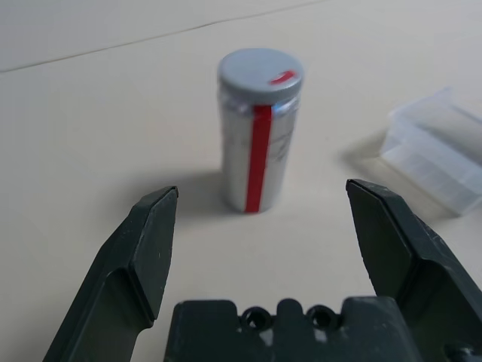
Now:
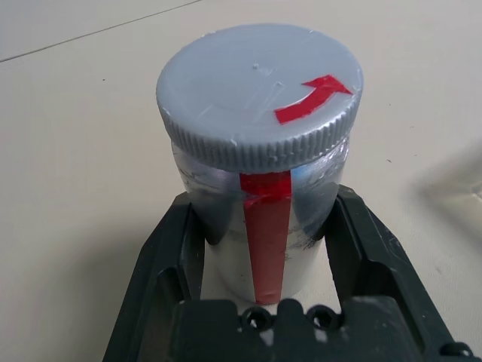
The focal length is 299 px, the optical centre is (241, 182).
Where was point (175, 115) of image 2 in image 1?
[227, 79]
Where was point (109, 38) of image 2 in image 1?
[128, 51]
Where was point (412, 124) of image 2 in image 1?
[343, 118]
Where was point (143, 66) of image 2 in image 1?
[157, 73]
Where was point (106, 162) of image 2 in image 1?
[139, 133]
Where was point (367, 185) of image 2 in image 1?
[312, 152]
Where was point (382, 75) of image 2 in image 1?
[326, 88]
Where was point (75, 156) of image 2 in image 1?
[116, 129]
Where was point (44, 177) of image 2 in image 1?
[95, 141]
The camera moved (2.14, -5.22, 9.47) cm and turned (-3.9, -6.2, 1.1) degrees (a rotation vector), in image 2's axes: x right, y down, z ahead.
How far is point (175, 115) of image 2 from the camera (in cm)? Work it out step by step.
In image 1: (227, 79)
Lens distortion: small
With the camera's turn undone = (227, 79) rotated by (3.9, 6.2, -1.1) degrees = (257, 56)
Shift in x = 257 - 175 = 82 px
Pixels from centre = 257 - 241 = 16 px
Depth = (focal length × move right - pixels from centre × move ahead) / shift = (299 × 2.14 - 16 × 9.47) / 82 = (639.86 - 151.52) / 82 = 488.34 / 82 = 6.0 cm
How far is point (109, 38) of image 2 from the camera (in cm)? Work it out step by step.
In image 1: (128, 51)
Lens distortion: small
With the camera's turn undone = (128, 51) rotated by (3.9, 6.2, -1.1) degrees = (158, 33)
Shift in x = 158 - 109 = 49 px
Pixels from centre = 158 - 241 = -83 px
Depth = (focal length × move right - pixels from centre × move ahead) / shift = (299 × 2.14 - (-83) × 9.47) / 49 = (639.86 - (-786.01)) / 49 = 1425.87 / 49 = 29.1 cm
